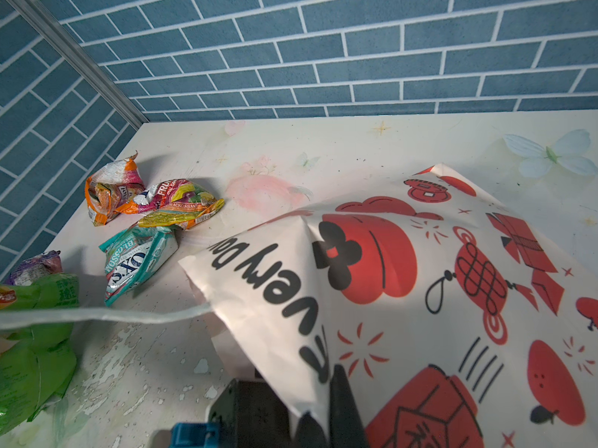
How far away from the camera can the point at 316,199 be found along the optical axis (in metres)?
0.416

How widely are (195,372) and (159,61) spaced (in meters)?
0.586

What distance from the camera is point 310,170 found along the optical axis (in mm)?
452

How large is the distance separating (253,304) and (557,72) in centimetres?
51.3

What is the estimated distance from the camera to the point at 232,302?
0.320ft

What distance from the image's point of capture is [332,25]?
15.91 inches

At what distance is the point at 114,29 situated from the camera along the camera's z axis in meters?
0.569

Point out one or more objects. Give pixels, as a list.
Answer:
- white cord handle [77,316]

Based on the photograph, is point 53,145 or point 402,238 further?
point 53,145

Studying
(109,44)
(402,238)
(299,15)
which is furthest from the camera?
(109,44)

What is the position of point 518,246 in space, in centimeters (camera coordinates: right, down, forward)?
(16.2, 1.5, 16.8)

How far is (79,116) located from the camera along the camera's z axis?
2.185 feet

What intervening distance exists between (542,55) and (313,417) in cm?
50.6

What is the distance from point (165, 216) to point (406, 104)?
449mm

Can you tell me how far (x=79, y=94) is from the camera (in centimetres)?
66.1

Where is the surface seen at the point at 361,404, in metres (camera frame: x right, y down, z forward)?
(0.024, 0.065, 0.093)

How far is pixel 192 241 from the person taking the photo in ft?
1.498

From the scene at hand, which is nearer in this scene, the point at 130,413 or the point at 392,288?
the point at 392,288
